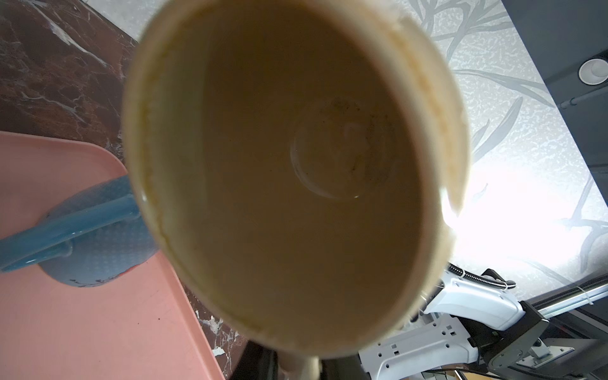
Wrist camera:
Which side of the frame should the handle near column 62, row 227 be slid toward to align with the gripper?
right
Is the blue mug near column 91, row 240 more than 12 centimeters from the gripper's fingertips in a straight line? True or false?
true
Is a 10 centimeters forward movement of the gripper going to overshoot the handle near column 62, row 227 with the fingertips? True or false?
true
